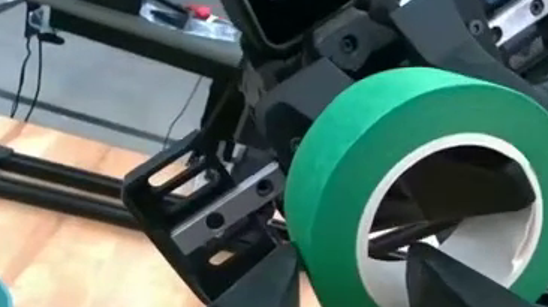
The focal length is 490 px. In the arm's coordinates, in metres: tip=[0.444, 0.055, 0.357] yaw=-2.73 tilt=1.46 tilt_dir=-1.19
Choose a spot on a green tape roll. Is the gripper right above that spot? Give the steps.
Green tape roll: at (431, 199)
Where the gripper would land: (351, 258)
Offset right in the image ~ 0.017 m
Offset up in the image ~ 0.014 m
Image right, in the arm's axes = (cos(yaw), sin(yaw)) = (cos(-2.73), sin(-2.73)) = (-0.916, -0.400)
Image up, in the arm's axes = (-sin(yaw), cos(yaw)) = (0.400, -0.916)
Move = offset right * image right + offset up * image up = 0.017 * (-0.916, -0.400) + 0.014 * (0.400, -0.916) = (-0.010, -0.020) m
Goal = tip + move = (0.444, 0.055) + (-0.010, -0.020) = (0.434, 0.035) m
Length of the move = sqrt((-0.010)**2 + (-0.020)**2) = 0.022 m
Lined up (within 0.02 m)? 0.022 >= 0.02, so no
